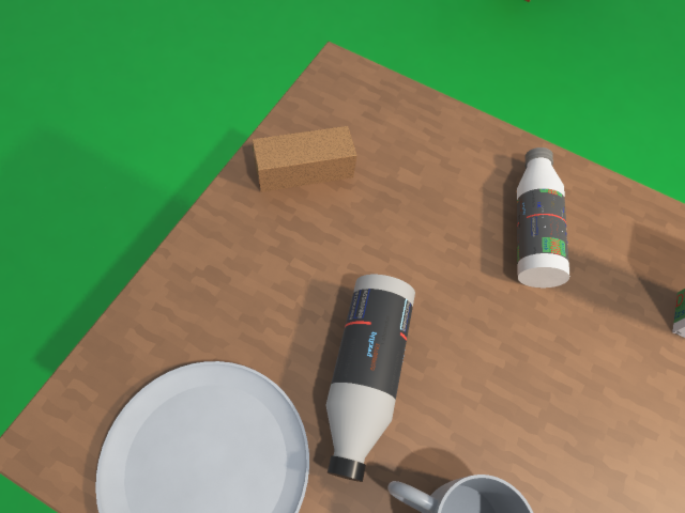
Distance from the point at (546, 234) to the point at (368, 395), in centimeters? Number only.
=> 24.7
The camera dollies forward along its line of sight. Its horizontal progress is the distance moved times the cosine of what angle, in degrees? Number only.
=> 64
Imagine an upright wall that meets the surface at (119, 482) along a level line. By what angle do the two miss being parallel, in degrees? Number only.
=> 70
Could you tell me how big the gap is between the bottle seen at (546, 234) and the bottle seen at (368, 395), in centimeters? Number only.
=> 11.4
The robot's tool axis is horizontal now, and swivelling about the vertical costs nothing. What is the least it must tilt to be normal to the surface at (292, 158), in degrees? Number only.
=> 89
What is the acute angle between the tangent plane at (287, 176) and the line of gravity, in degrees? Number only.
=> 0
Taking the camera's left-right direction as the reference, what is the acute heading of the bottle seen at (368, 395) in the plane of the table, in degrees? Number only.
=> 77
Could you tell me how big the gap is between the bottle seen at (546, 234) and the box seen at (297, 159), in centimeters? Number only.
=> 18.2
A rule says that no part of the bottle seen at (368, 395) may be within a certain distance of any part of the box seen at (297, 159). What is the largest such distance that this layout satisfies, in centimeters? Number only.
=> 13.7
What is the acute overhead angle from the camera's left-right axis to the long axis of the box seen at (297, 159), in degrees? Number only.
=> 14
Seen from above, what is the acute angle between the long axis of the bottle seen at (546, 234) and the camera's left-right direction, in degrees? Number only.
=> 82
